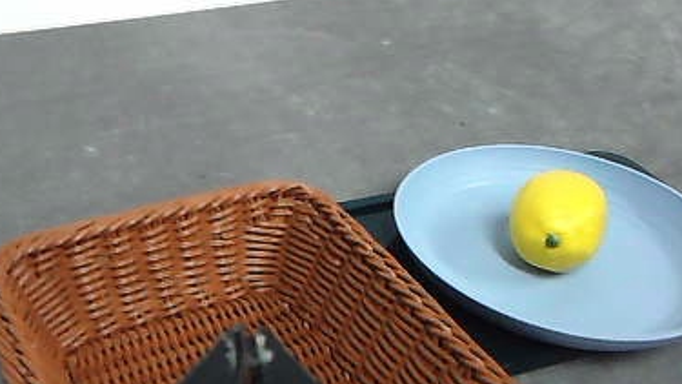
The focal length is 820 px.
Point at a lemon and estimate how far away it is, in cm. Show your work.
Pixel: (557, 219)
Edges: (559, 170), (559, 272)
Span in pixels = 272 − 170 = 102 px
Physical span ≈ 6.3 cm
Depth = focal length × physical span / span in pixels = 820 × 6.3 / 102 = 50.6 cm
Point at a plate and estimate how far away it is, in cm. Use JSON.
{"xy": [646, 281], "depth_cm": 50.8}
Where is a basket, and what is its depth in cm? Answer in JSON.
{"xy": [142, 295], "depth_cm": 44.9}
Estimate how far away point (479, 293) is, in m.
0.491
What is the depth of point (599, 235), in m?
0.488
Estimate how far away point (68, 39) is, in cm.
76.4
